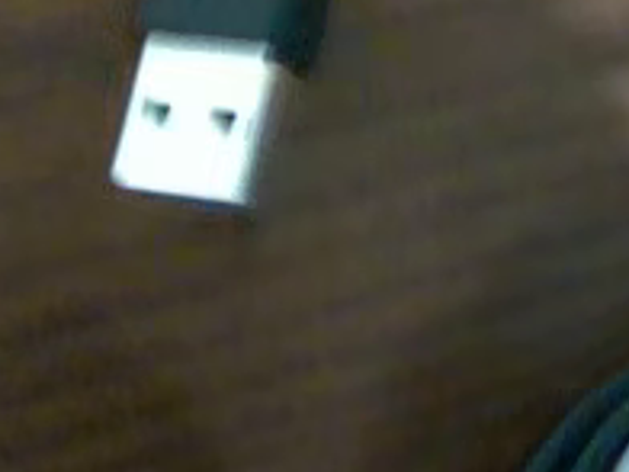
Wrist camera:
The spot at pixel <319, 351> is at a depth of 0.104m.
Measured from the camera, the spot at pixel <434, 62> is 0.105m away.
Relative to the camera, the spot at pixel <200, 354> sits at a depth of 0.102m.
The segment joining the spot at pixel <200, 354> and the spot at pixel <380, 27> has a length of 0.035m.
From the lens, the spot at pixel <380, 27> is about 0.103m away.
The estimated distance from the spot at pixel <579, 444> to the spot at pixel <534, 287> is 0.017m.
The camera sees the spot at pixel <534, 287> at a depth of 0.108m.
